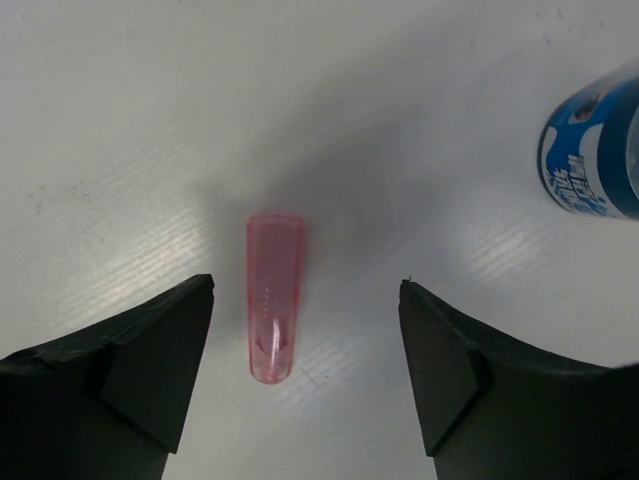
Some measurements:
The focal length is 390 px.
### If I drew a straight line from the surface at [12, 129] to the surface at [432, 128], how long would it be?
19.1 centimetres.

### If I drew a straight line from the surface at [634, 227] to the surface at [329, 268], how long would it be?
16.6 centimetres.

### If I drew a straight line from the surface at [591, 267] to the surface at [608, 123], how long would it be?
8.7 centimetres.

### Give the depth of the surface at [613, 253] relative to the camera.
21.0 centimetres.

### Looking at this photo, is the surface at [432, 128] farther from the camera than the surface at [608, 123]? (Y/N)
Y.

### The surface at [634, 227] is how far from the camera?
20.9 centimetres.

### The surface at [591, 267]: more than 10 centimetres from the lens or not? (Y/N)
Y.

